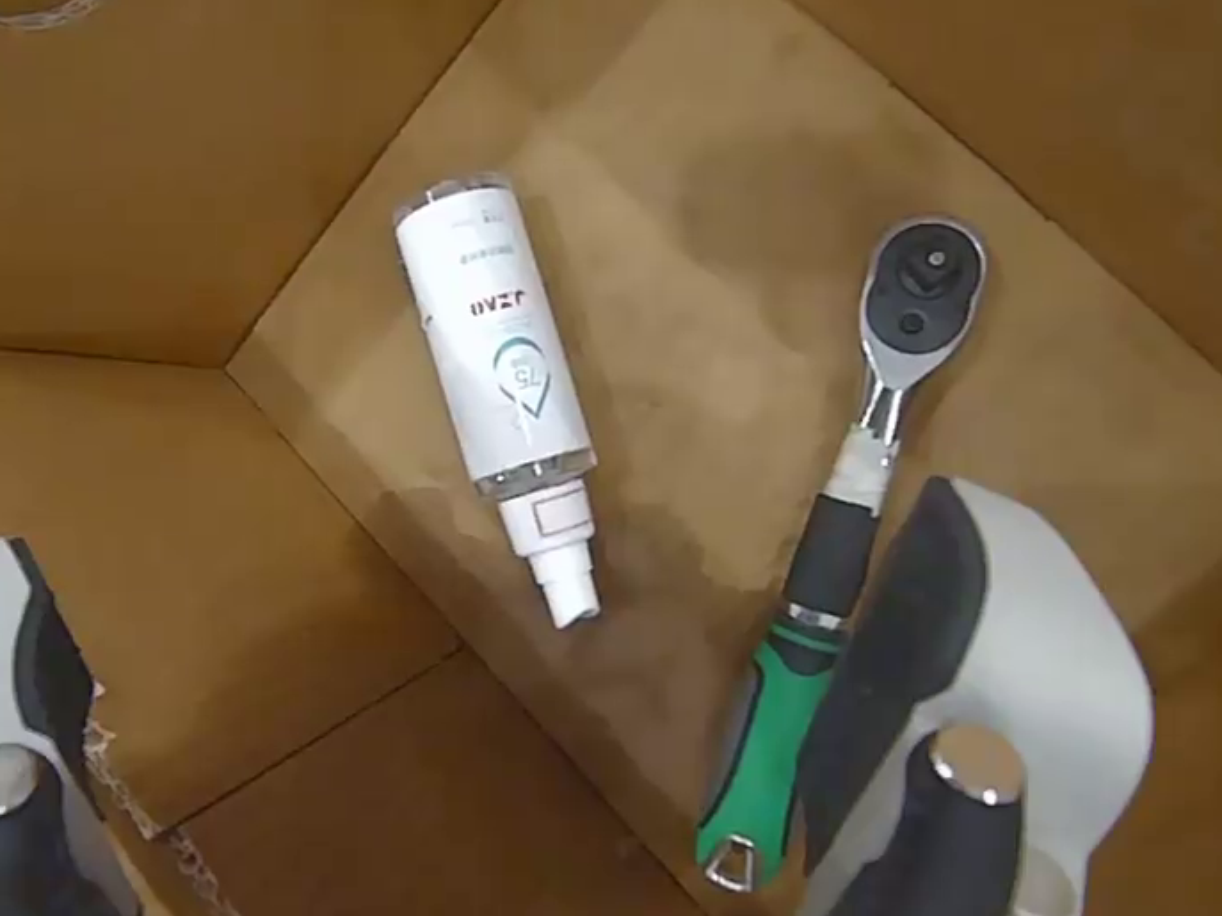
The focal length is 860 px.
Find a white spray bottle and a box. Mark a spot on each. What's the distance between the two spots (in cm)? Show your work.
White spray bottle: pixel (506, 379), depth ~ 24.8 cm
Box: pixel (139, 98), depth ~ 20.8 cm
Difference across the image ~ 11.3 cm
Depth difference = 24.8 - 20.8 = 4.0 cm
Total distance = sqrt(difference across the image**2 + depth difference**2) = sqrt(11.3**2 + 4.0**2) = 12.0 cm
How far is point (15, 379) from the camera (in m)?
0.236
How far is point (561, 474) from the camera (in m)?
0.255
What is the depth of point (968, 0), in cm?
16.1
